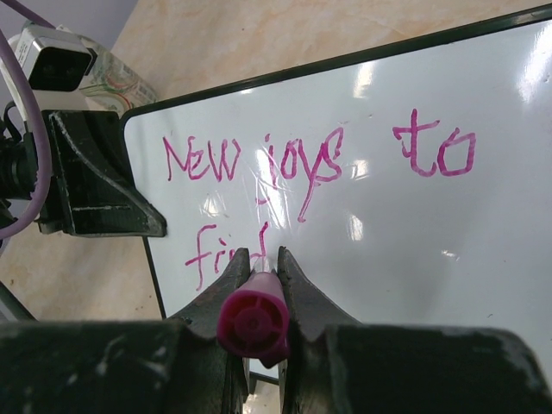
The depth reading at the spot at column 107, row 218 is 27.1 cm.
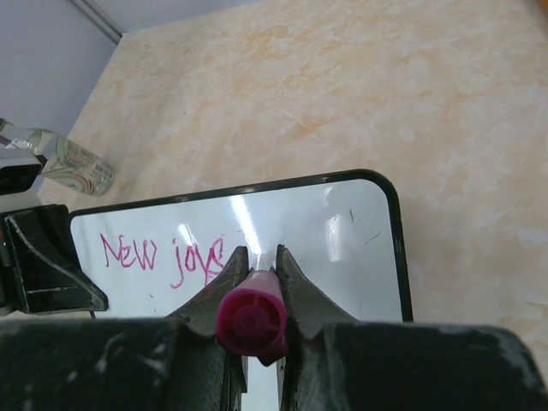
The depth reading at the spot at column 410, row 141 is 33.9 cm.
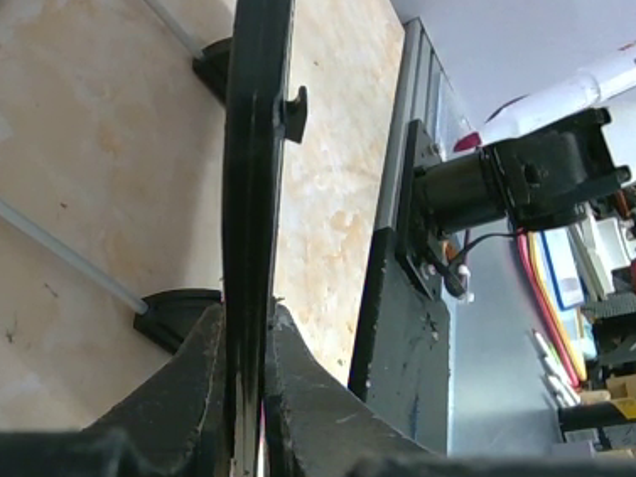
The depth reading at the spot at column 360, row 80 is 57.1 cm.
